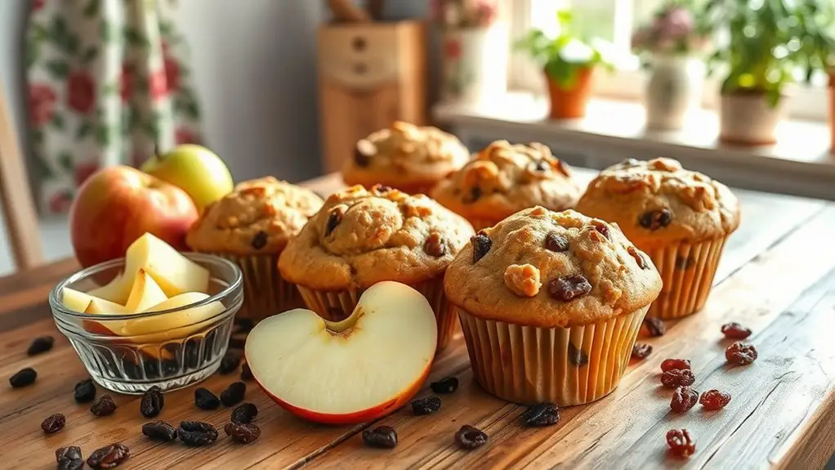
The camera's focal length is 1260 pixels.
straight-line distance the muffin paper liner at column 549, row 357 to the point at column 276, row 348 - 10 centimetres
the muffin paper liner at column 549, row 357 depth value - 46 centimetres
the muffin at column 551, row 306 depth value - 45 centimetres
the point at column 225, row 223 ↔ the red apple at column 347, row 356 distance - 12 centimetres
